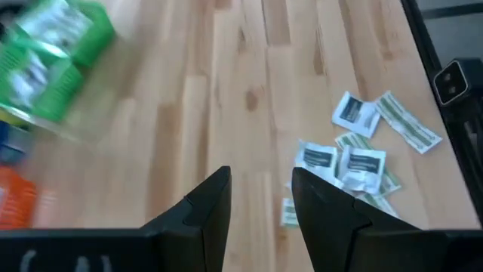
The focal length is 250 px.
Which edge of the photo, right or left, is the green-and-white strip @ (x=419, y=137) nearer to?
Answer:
right
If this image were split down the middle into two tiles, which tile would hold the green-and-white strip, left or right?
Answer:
right
